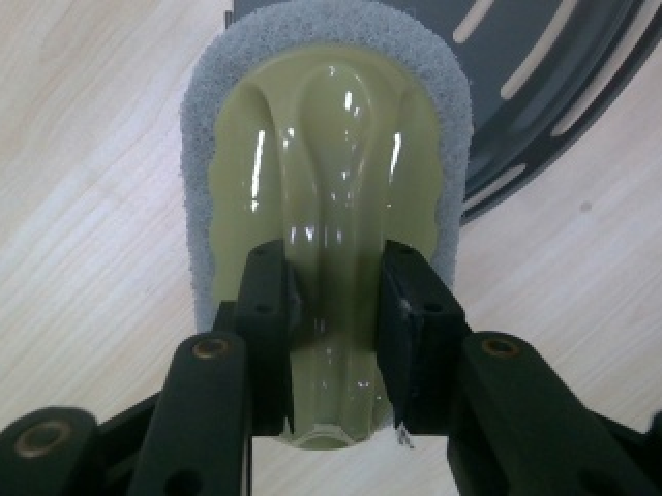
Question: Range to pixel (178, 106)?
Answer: Around 24 cm.

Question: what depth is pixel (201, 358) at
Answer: Around 7 cm.

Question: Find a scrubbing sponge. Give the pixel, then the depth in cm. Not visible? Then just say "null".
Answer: (325, 156), 9 cm

